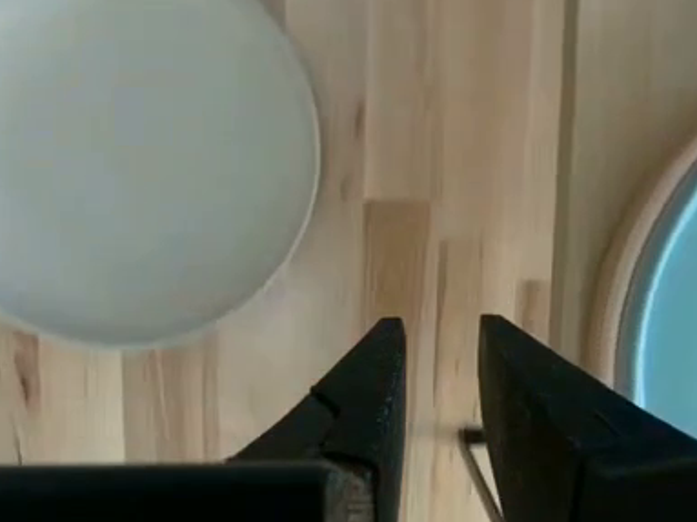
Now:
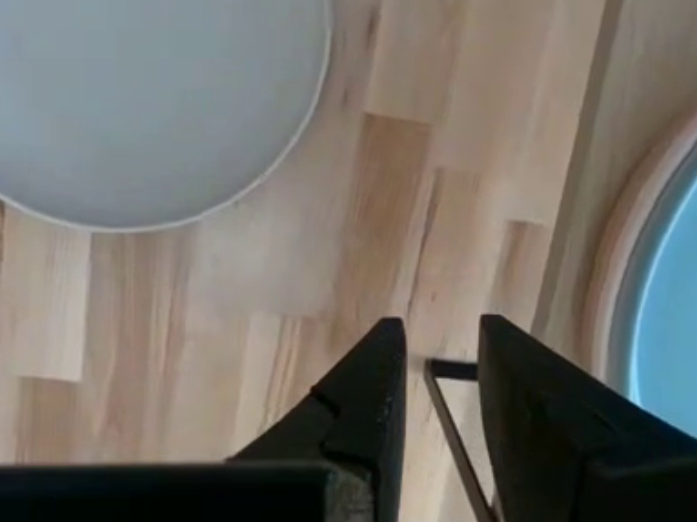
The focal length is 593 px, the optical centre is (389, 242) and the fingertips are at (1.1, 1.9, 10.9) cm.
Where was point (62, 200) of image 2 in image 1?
[85, 322]
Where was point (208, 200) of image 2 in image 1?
[224, 303]
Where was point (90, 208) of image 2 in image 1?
[111, 326]
